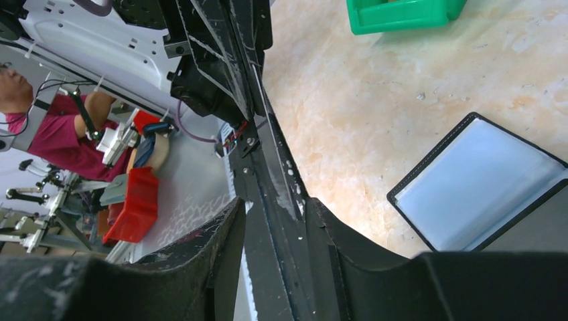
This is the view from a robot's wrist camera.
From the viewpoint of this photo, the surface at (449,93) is 0.268 m away.
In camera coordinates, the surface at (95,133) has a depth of 1.276 m.
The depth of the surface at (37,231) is 2.787 m.
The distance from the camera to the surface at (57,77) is 0.675 m.
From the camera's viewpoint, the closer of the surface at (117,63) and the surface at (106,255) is the surface at (117,63).
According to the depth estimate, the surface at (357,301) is 0.054 m from the camera.
